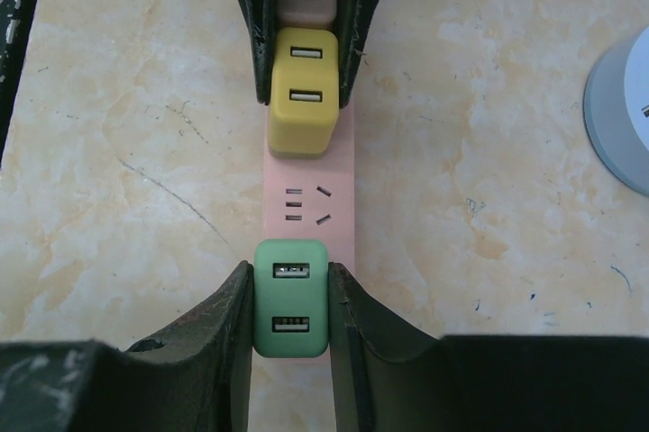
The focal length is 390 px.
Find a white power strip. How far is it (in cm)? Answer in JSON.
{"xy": [636, 89], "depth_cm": 21.3}
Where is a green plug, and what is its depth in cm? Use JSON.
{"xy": [288, 260], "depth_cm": 13.2}
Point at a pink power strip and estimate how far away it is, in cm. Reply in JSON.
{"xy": [307, 184], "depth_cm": 18.5}
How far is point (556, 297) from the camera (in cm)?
22.5
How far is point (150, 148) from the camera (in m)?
0.22
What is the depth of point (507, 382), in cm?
3.2
